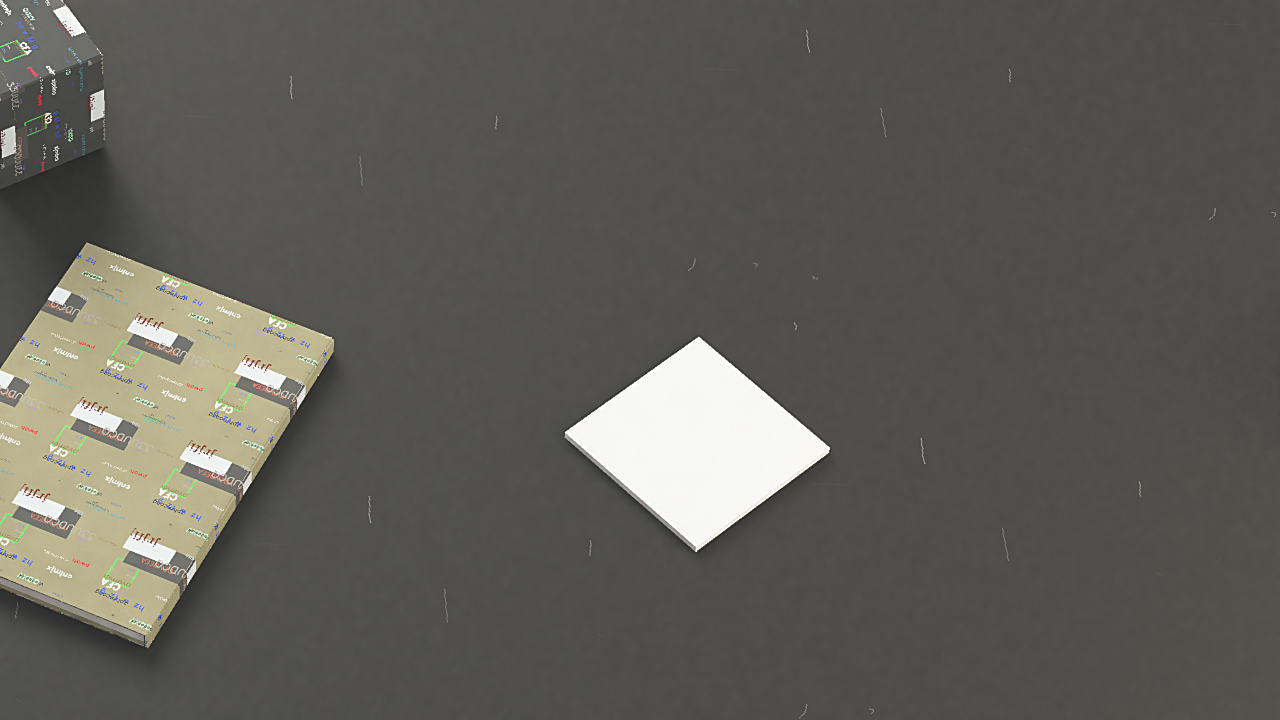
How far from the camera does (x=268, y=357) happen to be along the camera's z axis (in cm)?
234.0

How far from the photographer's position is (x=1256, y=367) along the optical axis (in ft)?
7.87

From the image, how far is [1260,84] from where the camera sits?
252.4 cm

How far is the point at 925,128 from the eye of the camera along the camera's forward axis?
2.49 m

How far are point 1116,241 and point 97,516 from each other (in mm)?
570

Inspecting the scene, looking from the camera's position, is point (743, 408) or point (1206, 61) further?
point (1206, 61)

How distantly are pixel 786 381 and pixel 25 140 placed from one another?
418 mm

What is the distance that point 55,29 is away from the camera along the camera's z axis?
2.39 m

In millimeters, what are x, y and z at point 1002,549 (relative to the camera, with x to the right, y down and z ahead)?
(183, 96, 2311)

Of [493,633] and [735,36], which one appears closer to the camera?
[493,633]

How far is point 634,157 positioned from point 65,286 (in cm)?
31.7

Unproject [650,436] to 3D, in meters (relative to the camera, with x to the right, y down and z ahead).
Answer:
(0.005, 0.039, 2.335)

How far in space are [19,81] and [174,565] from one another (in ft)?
0.93

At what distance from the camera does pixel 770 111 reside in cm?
248.5

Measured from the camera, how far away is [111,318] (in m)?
2.35

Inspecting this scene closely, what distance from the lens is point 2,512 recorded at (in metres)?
2.27
